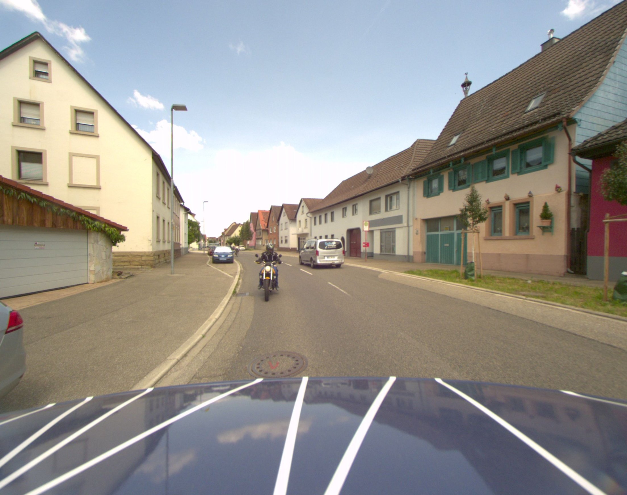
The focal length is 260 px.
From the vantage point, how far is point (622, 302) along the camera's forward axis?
18.9 feet

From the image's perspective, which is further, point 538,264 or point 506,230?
point 506,230

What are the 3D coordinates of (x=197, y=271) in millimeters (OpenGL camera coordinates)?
(-7015, -1440, -15392)

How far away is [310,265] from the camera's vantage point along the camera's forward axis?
55.1 feet

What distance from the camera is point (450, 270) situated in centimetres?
1385

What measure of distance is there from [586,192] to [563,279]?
3388mm

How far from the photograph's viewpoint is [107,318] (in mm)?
5613

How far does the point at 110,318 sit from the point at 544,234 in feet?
48.4

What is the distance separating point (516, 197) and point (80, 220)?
17.3 m

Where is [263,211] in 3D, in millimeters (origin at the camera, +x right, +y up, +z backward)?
(-14721, 10580, -75443)

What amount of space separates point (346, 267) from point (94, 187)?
582 inches

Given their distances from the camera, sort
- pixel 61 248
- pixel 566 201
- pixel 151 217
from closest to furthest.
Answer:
pixel 61 248
pixel 566 201
pixel 151 217

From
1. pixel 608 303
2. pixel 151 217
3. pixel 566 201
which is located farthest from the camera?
pixel 151 217

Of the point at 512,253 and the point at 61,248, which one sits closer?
the point at 61,248

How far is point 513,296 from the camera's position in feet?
24.1

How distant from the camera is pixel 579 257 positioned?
988cm

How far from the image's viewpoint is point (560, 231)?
10.1m

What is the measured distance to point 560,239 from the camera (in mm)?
10092

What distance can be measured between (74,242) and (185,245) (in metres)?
30.2

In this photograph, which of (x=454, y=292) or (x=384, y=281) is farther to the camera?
(x=384, y=281)

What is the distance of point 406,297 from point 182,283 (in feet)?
28.9

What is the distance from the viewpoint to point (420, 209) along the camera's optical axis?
688 inches

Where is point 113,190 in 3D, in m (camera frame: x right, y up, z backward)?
(-11.35, 3.19, -14.28)
